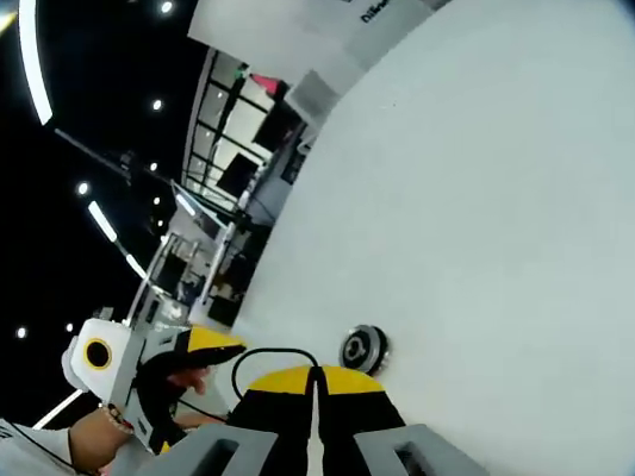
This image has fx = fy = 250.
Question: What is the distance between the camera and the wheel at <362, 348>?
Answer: Approx. 173 mm.

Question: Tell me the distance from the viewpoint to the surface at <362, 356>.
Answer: Approx. 170 mm.

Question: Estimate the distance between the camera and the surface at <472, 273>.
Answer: Approx. 147 mm.

